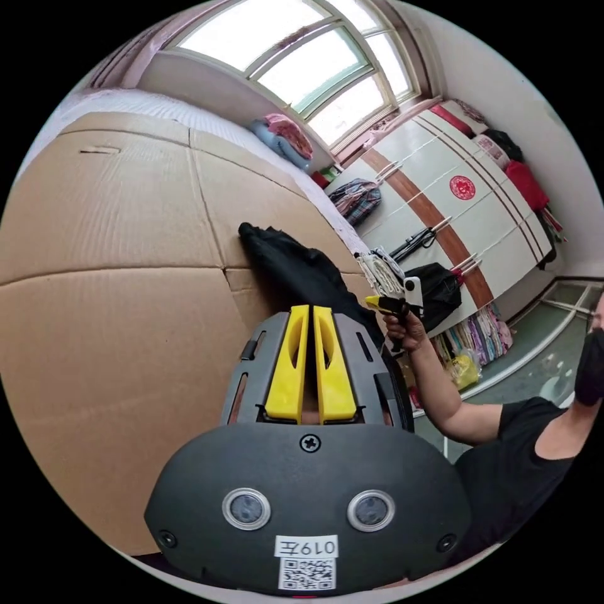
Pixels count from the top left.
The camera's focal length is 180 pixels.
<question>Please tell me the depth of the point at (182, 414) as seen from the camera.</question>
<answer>0.12 metres</answer>
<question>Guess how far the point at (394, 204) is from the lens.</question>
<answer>2.45 metres</answer>
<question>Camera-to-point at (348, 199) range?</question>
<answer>2.63 metres</answer>
